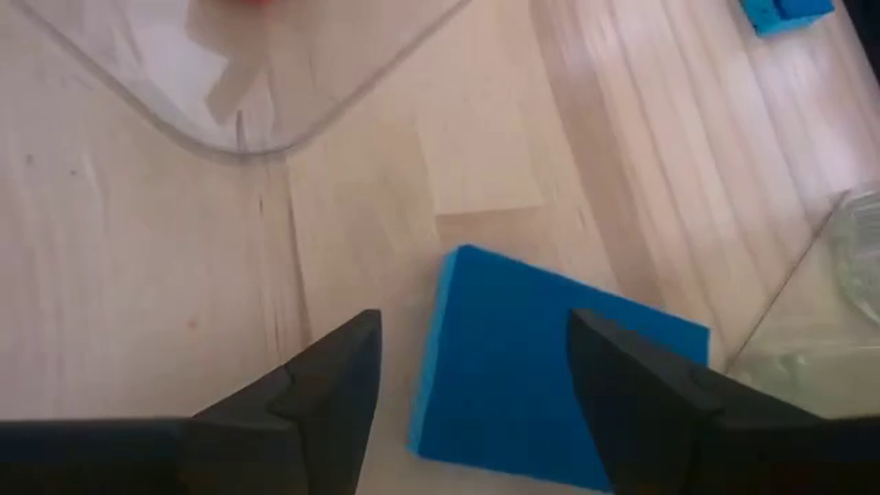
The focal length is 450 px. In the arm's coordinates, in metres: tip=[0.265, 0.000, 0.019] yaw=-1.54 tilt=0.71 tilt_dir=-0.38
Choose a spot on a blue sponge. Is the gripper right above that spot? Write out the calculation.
Blue sponge: at (499, 421)
Going straight down, the gripper lands at: (443, 335)
Error right in the image ~ 0.017 m
Error up in the image ~ -0.024 m
Image right, in the arm's axes = (cos(yaw), sin(yaw)) = (cos(-1.54), sin(-1.54)) = (0.031, -1.000)
Image up, in the arm's axes = (-sin(yaw), cos(yaw)) = (1.000, 0.031)
Move = error right * image right + error up * image up = 0.017 * (0.031, -1.000) + (-0.024) * (1.000, 0.031) = (-0.023, -0.018) m
New position = tip + move = (0.265, 0.000) + (-0.023, -0.018) = (0.242, -0.018) m
Length of the move = sqrt((-0.023)**2 + (-0.018)**2) = 0.029 m
Lined up (within 0.02 m)? 0.029 >= 0.02, so no
